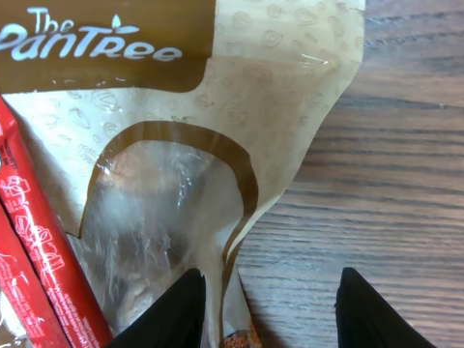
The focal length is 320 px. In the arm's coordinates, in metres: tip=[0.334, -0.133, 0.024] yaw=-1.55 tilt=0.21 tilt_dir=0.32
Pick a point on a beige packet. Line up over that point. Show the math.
Beige packet: at (151, 127)
Spot straight below the gripper: (269, 238)
Gap right in the image ~ -0.031 m
Gap up in the image ~ 0.048 m
Image right, in the arm's axes = (cos(yaw), sin(yaw)) = (cos(-1.55), sin(-1.55)) = (0.021, -1.000)
Image up, in the arm's axes = (-sin(yaw), cos(yaw)) = (1.000, 0.021)
Move = gap right * image right + gap up * image up = -0.031 * (0.021, -1.000) + 0.048 * (1.000, 0.021) = (0.047, 0.032) m
Target = tip + move = (0.334, -0.133) + (0.047, 0.032) = (0.381, -0.101) m
Length of the move = sqrt(0.047**2 + 0.032**2) = 0.057 m
Lined up to begin with (within 0.02 m)? 0.057 >= 0.02, so no
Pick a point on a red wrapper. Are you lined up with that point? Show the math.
Red wrapper: at (14, 243)
Spot straight below the gripper: (269, 238)
Gap right in the image ~ -0.075 m
Gap up in the image ~ 0.013 m
Image right, in the arm's axes = (cos(yaw), sin(yaw)) = (cos(-1.55), sin(-1.55)) = (0.021, -1.000)
Image up, in the arm's axes = (-sin(yaw), cos(yaw)) = (1.000, 0.021)
Move = gap right * image right + gap up * image up = -0.075 * (0.021, -1.000) + 0.013 * (1.000, 0.021) = (0.011, 0.075) m
Target = tip + move = (0.334, -0.133) + (0.011, 0.075) = (0.345, -0.058) m
Length of the move = sqrt(0.011**2 + 0.075**2) = 0.076 m
Lined up (within 0.02 m)? 0.076 >= 0.02, so no
